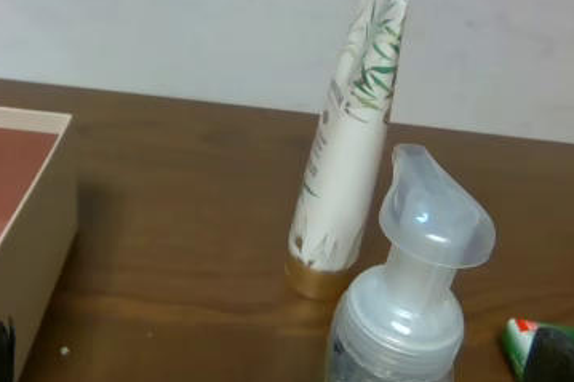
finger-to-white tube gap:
20.8 cm
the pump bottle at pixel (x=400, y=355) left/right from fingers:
Right 4.2 cm
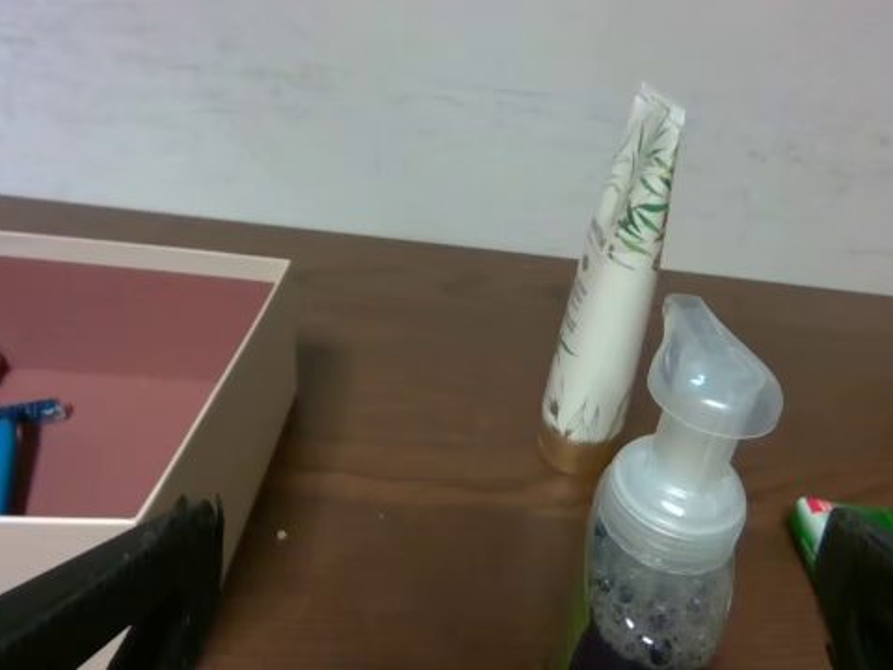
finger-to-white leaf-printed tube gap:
20.8 cm
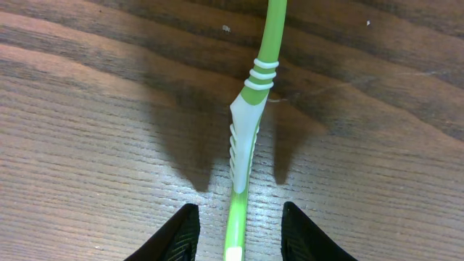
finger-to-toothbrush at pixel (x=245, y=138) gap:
3.4 cm
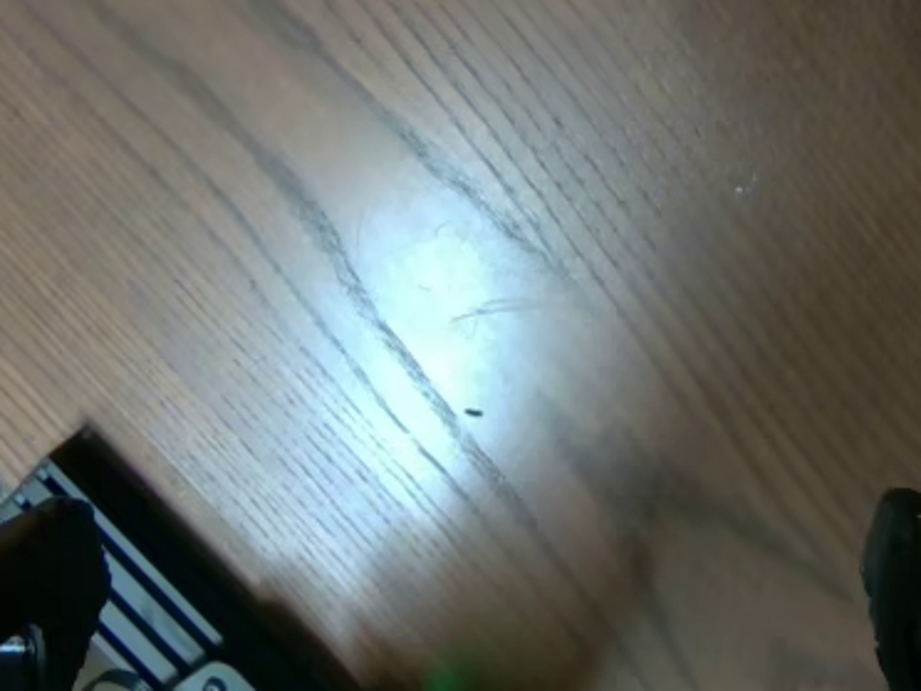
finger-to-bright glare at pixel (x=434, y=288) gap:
18.3 cm
